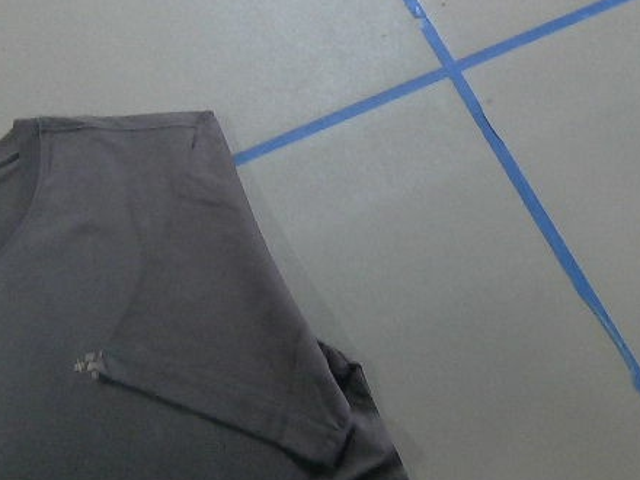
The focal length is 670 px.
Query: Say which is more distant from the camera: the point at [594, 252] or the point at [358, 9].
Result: the point at [358, 9]
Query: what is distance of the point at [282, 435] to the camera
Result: 0.427 m
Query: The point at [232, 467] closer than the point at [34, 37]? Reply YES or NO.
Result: YES
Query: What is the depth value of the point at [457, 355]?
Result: 0.436 m
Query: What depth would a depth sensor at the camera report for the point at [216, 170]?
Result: 0.501 m
